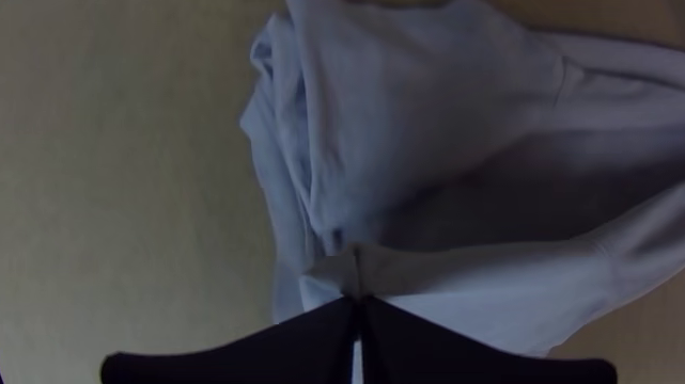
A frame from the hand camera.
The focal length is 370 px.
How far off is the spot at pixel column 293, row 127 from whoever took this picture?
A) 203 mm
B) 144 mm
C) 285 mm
A

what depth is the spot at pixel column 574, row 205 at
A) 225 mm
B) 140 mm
A

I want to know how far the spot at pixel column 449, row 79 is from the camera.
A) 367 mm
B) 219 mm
B

